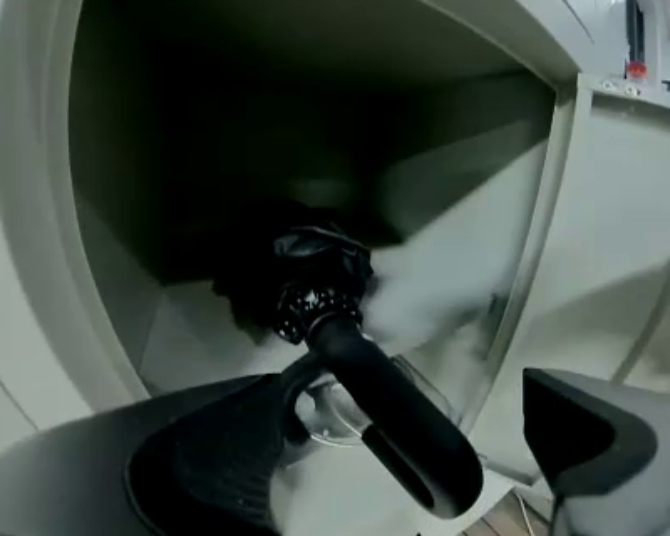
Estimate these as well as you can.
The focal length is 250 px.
Question: Point to the black folded umbrella.
Answer: (310, 285)

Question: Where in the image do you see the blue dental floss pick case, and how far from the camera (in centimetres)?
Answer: There isn't a blue dental floss pick case in this view.

Question: What is the depth value of the surface at (526, 310), in centimetres?
Answer: around 16.2 cm

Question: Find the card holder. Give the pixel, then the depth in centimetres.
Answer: I'd need a view that shows the card holder, and this one doesn't.

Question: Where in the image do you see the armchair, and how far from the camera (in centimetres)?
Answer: I can't spot any armchair.

